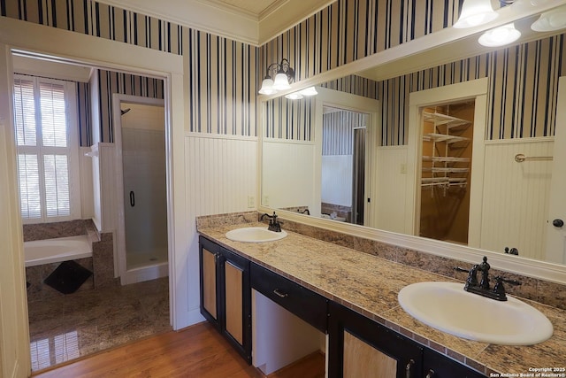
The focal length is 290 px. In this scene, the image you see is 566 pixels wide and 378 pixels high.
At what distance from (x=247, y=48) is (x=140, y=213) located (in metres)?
2.75

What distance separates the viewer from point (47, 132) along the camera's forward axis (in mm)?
3666

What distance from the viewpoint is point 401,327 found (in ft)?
3.23

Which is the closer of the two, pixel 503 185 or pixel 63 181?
pixel 503 185

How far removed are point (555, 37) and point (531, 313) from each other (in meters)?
1.05

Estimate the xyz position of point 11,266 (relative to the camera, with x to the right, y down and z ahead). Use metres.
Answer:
(-1.64, 0.46, 1.77)

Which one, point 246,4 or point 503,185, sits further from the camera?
point 246,4

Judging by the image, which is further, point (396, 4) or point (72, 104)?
point (72, 104)

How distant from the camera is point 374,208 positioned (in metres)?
1.86

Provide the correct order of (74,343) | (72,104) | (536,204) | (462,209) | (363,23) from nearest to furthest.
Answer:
(536,204) → (462,209) → (363,23) → (74,343) → (72,104)

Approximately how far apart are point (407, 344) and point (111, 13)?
2635mm

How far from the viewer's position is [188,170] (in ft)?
8.09

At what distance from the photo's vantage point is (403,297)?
117 cm

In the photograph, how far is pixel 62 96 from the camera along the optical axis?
3.75 metres

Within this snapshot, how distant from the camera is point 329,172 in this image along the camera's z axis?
2.22 metres

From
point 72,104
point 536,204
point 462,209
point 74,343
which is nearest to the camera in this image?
point 536,204

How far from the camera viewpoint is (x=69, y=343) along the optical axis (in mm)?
2277

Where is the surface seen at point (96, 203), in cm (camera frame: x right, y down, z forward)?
(-231, 18, 363)

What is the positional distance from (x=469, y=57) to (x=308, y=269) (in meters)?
1.29

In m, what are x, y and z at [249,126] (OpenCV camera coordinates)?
(-0.31, -0.59, 2.75)

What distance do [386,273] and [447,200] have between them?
51 cm

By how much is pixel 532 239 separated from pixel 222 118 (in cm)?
226

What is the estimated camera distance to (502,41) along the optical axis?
1266 mm
